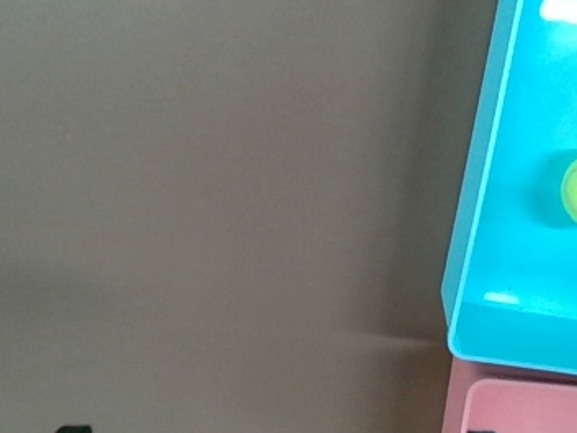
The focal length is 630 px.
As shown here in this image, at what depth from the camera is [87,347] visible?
0.58 m

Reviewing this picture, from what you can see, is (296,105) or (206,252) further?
(206,252)

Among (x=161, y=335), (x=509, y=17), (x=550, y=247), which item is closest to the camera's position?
(x=509, y=17)

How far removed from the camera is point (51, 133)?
542 mm

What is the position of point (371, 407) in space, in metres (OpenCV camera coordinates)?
(0.077, 0.175, 0.577)

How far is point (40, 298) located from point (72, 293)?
0.03 meters

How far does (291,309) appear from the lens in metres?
0.56

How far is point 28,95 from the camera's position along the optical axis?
537 mm

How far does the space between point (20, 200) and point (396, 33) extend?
0.35 m

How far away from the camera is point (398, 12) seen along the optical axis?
50.0 cm

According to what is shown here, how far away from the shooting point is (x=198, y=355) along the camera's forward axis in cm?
57.8

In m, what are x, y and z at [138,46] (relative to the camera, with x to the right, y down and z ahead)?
(-0.122, -0.138, 0.521)

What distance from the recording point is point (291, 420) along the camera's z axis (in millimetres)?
585

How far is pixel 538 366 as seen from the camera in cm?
44.5

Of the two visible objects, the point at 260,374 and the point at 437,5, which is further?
the point at 260,374

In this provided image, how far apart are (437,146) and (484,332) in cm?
15.6

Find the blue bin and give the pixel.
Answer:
[486, 196]

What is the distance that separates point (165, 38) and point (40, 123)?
0.425 ft
